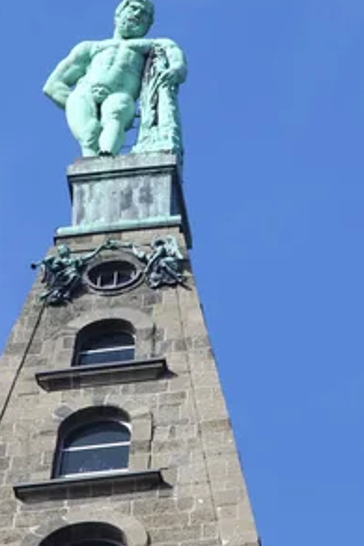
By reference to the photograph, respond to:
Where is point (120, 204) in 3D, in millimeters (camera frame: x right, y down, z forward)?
(-1271, -1425, 67474)

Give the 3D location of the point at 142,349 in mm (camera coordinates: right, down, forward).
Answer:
(-736, 1436, 61372)

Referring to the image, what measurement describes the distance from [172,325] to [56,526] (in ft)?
25.1

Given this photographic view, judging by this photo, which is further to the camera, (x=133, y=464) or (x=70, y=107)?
(x=70, y=107)

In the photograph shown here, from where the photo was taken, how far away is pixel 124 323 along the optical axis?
6270 cm

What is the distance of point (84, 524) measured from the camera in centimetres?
5555

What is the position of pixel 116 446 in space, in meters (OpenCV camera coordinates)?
(-1.17, 3.11, 58.58)

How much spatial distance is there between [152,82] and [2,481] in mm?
16541

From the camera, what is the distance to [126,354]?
62055mm

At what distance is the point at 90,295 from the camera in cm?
6396

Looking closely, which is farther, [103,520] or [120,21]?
[120,21]

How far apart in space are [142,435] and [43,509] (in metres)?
2.78

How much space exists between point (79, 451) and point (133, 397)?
1617 millimetres

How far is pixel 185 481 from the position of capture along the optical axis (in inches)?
2219

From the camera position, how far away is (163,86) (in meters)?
71.5

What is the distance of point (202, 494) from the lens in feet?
183

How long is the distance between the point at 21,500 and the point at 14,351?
588cm

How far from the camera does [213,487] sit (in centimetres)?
5612

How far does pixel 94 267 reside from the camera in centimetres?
6480

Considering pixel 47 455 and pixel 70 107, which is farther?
pixel 70 107

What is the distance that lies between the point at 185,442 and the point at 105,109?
15.2 meters
